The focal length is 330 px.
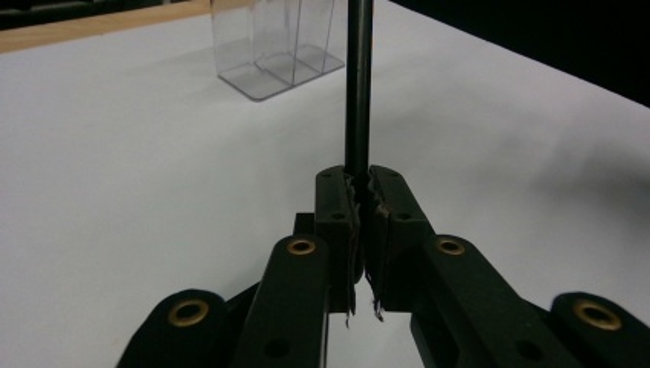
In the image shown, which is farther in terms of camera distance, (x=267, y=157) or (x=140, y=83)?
(x=140, y=83)

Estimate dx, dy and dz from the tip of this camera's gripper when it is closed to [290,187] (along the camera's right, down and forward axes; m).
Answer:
(-0.033, -0.005, 0.110)

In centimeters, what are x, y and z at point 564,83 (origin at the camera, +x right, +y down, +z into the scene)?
(29.9, -12.6, 41.2)

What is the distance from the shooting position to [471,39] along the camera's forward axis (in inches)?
18.59

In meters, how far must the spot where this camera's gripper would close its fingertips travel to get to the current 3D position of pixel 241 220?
0.105

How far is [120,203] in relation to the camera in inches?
7.64

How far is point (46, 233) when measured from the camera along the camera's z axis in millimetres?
174

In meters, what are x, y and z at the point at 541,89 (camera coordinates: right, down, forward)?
(0.255, -0.111, 0.389)

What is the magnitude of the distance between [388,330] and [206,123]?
0.641 feet

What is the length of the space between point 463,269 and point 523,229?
0.197 m

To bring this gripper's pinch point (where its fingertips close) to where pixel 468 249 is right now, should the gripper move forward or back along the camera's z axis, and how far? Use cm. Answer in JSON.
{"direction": "back", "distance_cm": 4.3}

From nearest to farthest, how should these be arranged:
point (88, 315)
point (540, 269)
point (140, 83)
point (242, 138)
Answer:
1. point (88, 315)
2. point (540, 269)
3. point (242, 138)
4. point (140, 83)

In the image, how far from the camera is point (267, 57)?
0.874 feet

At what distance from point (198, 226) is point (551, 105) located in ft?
1.258

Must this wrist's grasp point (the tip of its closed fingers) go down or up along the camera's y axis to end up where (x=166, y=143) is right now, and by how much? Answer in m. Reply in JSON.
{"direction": "up", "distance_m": 0.037}

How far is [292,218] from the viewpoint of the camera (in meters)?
0.205

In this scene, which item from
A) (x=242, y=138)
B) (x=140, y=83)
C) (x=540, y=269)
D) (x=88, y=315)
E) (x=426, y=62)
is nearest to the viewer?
(x=88, y=315)

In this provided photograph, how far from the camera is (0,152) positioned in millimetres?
208

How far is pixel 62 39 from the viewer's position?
35.2cm

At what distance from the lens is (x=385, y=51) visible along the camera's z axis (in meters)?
0.400

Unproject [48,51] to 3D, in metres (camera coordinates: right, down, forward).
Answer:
(-0.247, -0.119, 0.295)

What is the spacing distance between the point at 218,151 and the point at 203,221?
63 millimetres

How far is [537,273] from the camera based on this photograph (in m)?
0.203

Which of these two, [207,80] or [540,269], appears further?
[207,80]

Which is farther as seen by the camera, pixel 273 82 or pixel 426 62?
pixel 426 62

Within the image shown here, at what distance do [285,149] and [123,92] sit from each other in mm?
145

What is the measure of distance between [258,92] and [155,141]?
0.317ft
